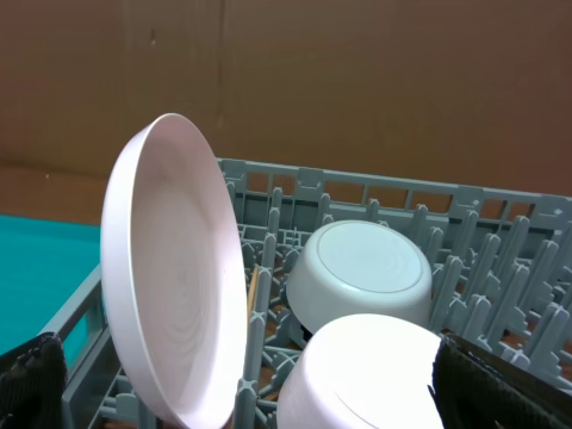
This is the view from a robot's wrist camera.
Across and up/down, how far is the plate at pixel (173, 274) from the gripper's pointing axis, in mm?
Move 51 millimeters left and 75 millimeters down.

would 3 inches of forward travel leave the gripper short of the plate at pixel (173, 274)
Yes

